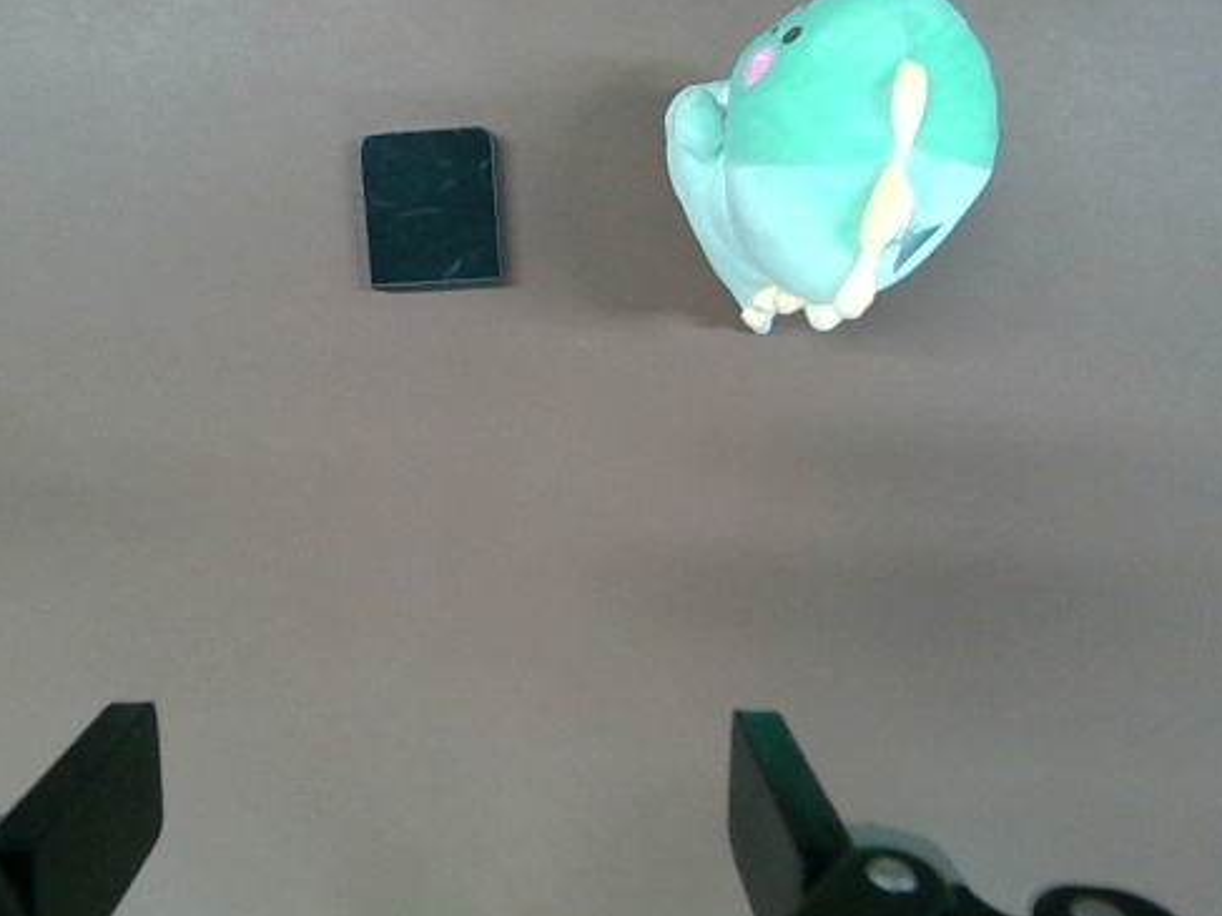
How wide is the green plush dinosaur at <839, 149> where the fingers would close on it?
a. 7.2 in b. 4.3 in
b.
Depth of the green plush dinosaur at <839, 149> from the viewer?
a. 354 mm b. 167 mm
a.
